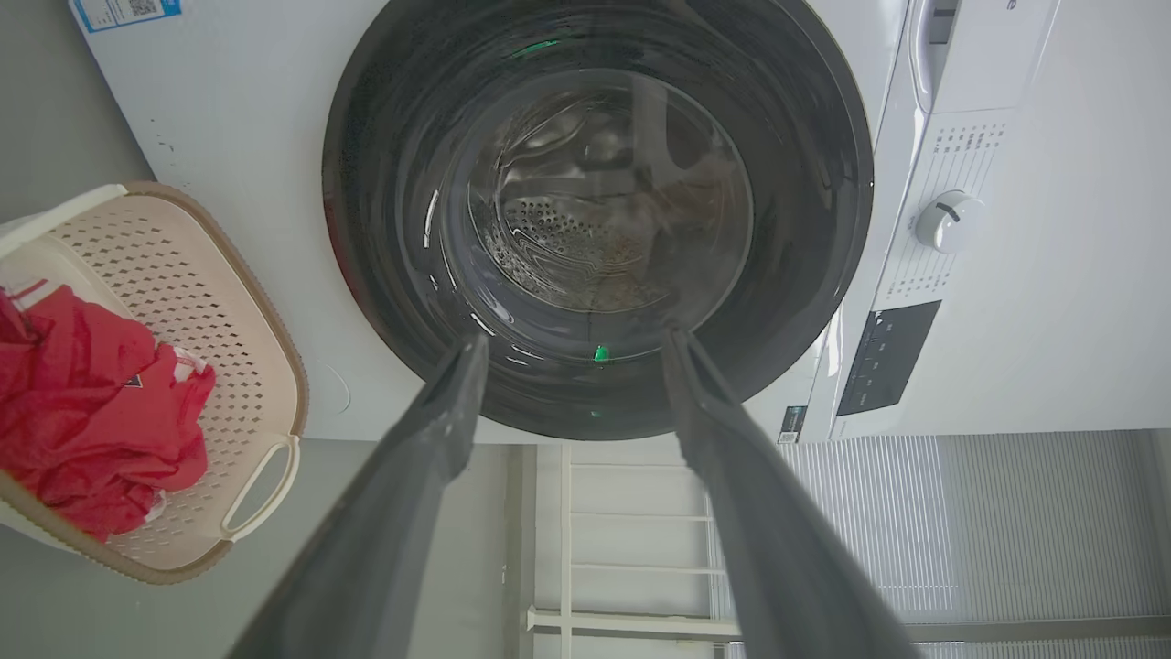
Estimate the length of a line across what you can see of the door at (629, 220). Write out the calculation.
Real size ≈ 49.5 cm
Opposite edges: (327, 220), (868, 220)
Size in the image = 868 - 327 = 541 px
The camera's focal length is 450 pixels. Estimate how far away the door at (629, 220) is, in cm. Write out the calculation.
Distance from the camera = focal length * real size / size in the image = 450 * 49.5 / 541 = 41.2 cm
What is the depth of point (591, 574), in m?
2.01
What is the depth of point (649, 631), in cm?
189.1
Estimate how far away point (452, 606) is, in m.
1.26
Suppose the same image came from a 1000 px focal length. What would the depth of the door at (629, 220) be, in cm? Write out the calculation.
Distance from the camera = focal length * real size / size in the image = 1000 * 49.5 / 541 = 91.5 cm
